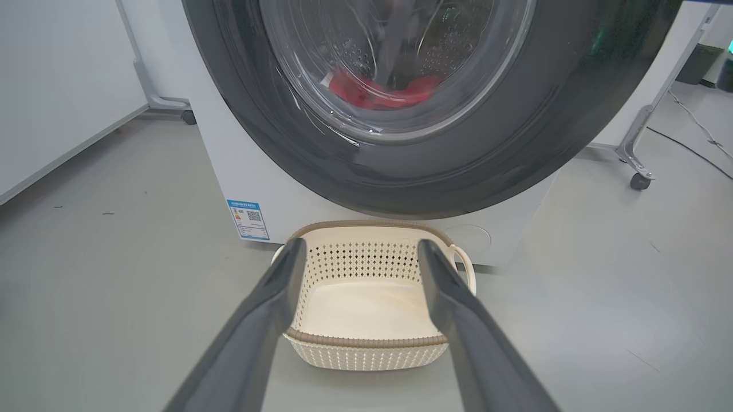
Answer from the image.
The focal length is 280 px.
> What's the camera depth reading for the washing machine at [245, 166]? Roughly is fine.
Estimated at 499 mm.
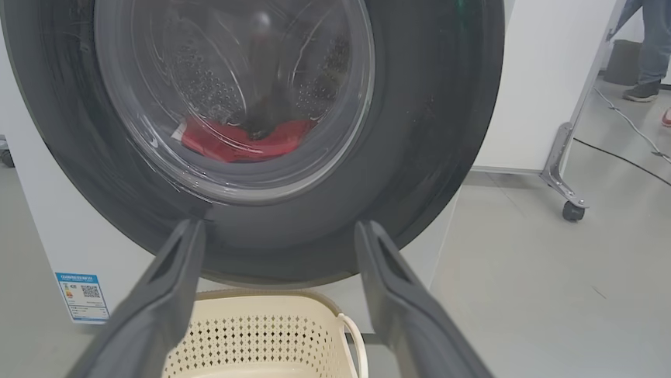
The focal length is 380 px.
> What's the camera depth reading for the surface at [351, 292]? Roughly is fine.
Estimated at 592 mm.
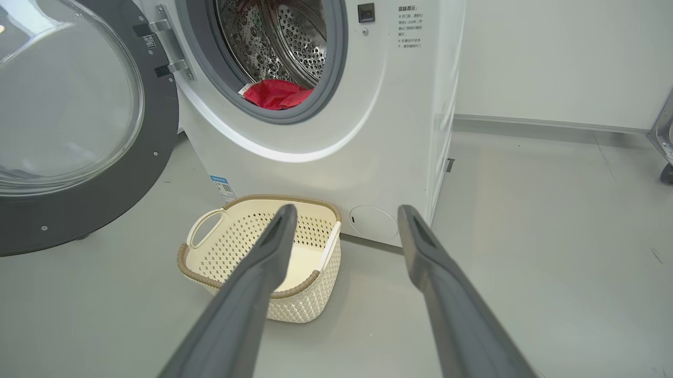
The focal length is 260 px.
> What's the camera depth reading for the washing machine at [394, 105]? Roughly is fine.
Estimated at 382 mm.
